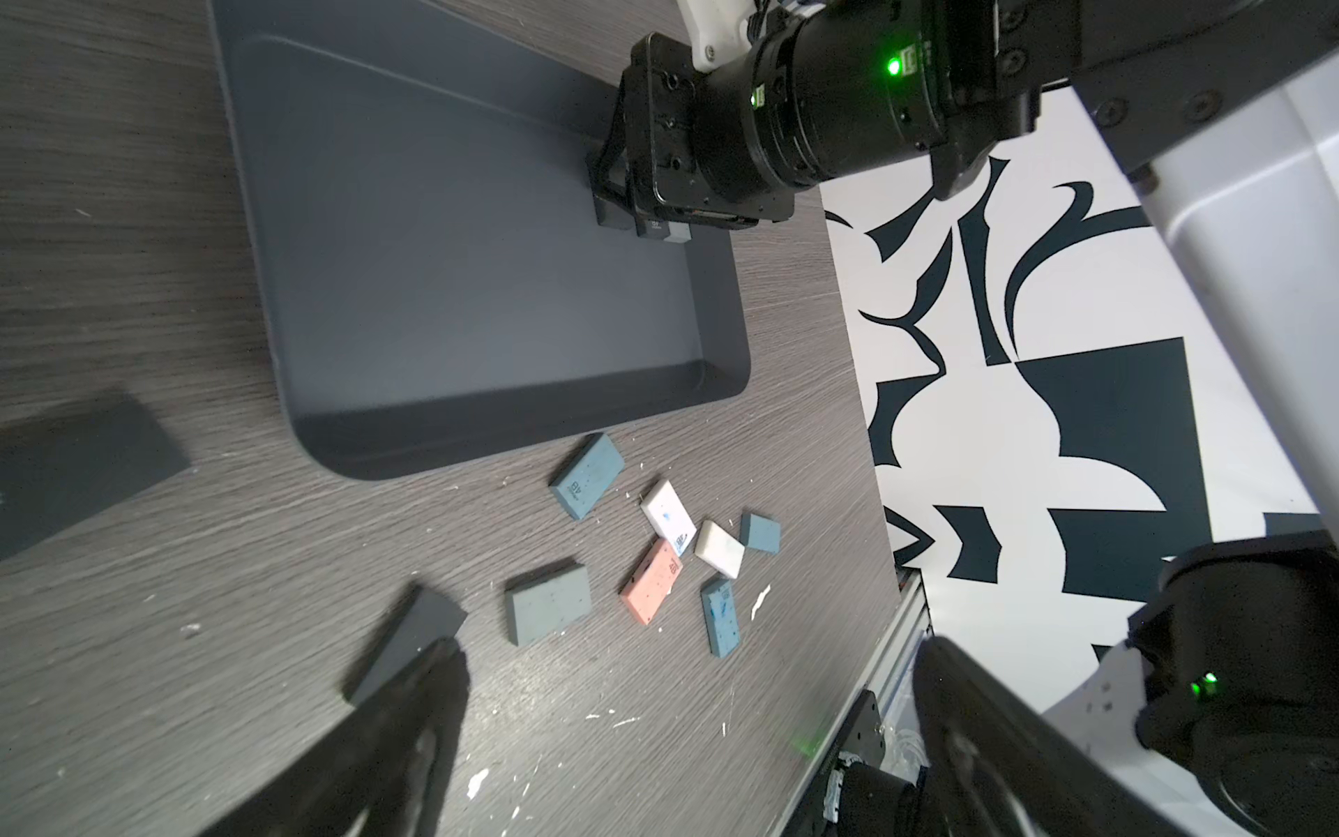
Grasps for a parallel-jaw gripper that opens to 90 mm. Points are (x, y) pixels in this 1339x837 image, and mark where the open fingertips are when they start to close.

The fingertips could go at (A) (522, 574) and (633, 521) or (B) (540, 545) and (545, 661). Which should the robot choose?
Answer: B

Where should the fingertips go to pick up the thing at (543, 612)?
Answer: [[540, 553], [554, 646]]

